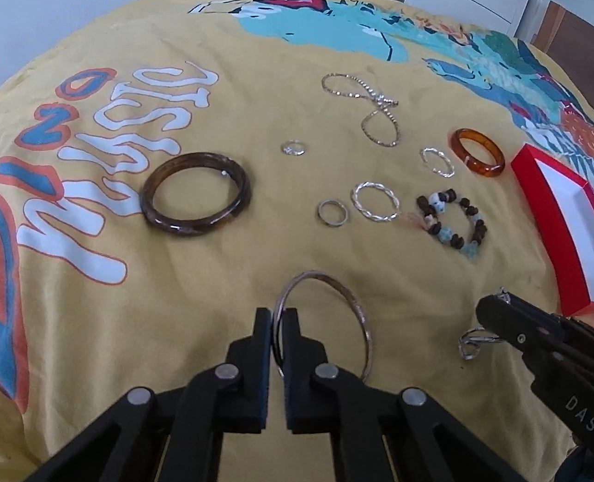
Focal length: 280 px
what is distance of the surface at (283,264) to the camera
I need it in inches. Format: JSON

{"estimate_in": 7}

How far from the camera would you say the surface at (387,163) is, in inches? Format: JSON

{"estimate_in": 9}

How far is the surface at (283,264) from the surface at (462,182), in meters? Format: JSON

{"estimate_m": 0.20}

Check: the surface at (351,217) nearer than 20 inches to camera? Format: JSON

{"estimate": true}

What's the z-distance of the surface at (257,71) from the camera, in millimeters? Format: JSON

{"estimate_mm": 291}

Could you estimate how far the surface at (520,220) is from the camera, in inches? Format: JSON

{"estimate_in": 9}

